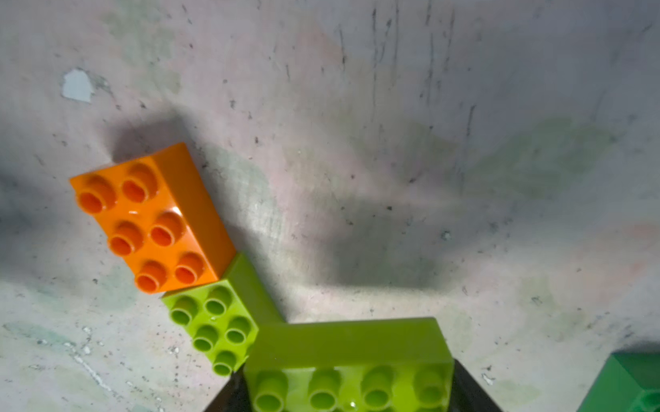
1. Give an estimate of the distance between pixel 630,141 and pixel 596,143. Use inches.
about 0.5 inches
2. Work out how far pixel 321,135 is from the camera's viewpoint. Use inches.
about 4.0 inches
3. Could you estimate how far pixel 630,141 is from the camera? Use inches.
about 3.7 inches
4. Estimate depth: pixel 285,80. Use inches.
about 3.8 inches
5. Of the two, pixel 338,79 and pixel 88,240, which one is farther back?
pixel 88,240
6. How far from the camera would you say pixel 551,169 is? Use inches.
about 3.9 inches
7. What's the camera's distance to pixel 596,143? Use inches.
about 3.7 inches
